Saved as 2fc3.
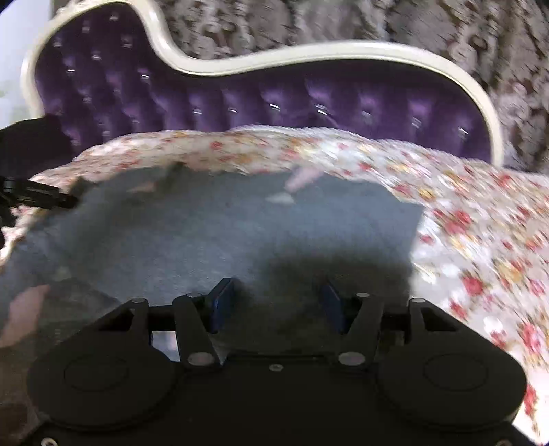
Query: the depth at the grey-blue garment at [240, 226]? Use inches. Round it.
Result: 8 in
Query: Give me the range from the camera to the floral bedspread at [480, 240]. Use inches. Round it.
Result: 7 in
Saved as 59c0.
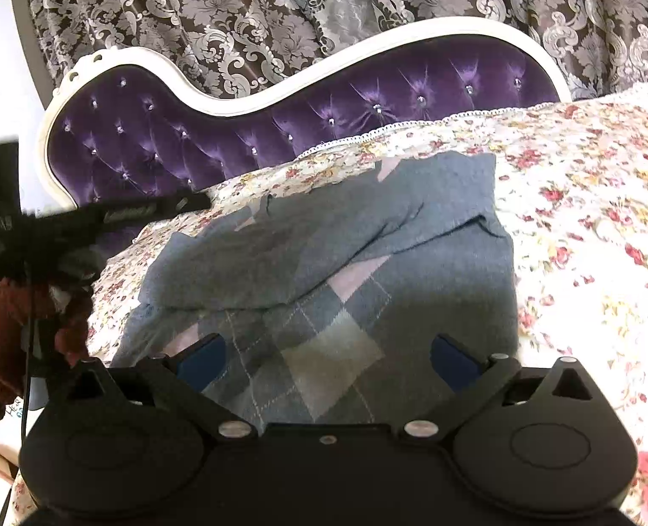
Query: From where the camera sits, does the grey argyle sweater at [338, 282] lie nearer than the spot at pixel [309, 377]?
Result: no
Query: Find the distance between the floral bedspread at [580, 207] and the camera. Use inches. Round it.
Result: 8 in
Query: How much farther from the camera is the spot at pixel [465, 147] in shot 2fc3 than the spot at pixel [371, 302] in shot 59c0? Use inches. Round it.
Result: 6 in
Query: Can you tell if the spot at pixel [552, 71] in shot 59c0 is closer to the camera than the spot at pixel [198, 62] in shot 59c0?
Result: yes
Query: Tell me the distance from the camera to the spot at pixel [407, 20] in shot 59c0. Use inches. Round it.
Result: 18 in
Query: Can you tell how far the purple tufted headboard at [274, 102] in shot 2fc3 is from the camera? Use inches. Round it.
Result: 18 in
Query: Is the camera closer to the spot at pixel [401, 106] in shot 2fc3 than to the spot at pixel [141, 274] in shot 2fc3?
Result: no
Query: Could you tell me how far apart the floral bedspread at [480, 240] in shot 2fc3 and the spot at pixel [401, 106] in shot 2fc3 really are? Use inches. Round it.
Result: 12 in
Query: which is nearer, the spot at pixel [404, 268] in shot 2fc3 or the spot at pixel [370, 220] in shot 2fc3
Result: the spot at pixel [404, 268] in shot 2fc3
